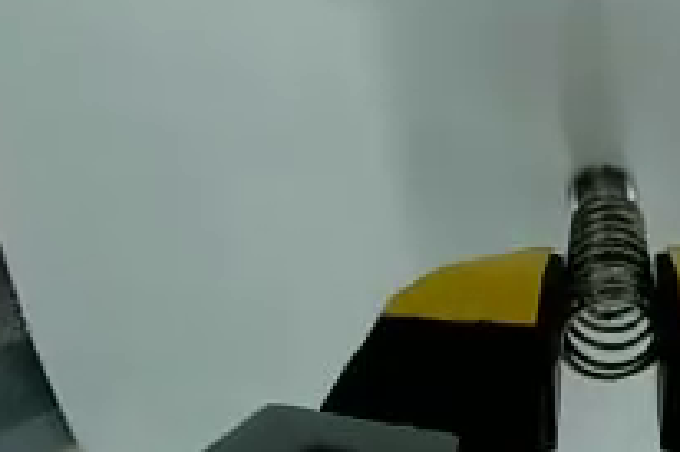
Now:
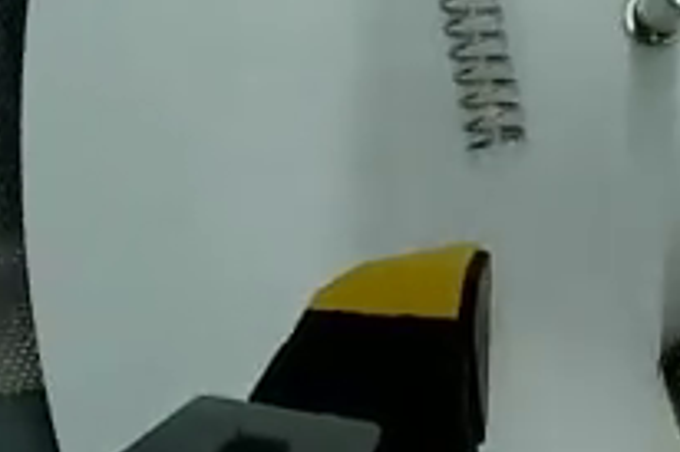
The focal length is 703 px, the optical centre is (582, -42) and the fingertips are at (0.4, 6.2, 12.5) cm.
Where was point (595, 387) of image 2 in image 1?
[498, 219]
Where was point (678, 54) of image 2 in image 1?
out of view
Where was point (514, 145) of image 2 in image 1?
out of view
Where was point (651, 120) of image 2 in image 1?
out of view
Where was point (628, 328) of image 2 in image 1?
[527, 150]
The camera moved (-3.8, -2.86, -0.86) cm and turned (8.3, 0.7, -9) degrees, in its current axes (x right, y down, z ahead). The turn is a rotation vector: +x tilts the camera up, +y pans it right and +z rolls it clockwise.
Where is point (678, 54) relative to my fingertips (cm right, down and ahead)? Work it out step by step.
Same point in image 1: out of view, so can't triangulate
Depth ~ 17.9 cm
Right of the camera = (x - centre x) * depth / focal length = (678 - 582) * 17.9 / 703 = 2.4 cm
Down from the camera = (y - centre y) * depth / focal length = (54 - (-42)) * 17.9 / 703 = 2.4 cm
From the fingertips = (right, down, depth) - fingertips = (2.4, 2.4, 17.9) - (0.4, 6.2, 12.5) = (2.0, -3.8, 5.4) cm
Would the fingertips close on that exact spot? no
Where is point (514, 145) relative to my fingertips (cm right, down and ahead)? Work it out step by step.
Same point in image 1: out of view, so can't triangulate
Depth ~ 17.3 cm
Right of the camera ~ -1.7 cm
Down from the camera ~ 4.8 cm
From the fingertips = (right, down, depth) - fingertips = (-1.7, 4.8, 17.3) - (0.4, 6.2, 12.5) = (-2.1, -1.4, 4.8) cm
Would the fingertips close on that exact spot? no
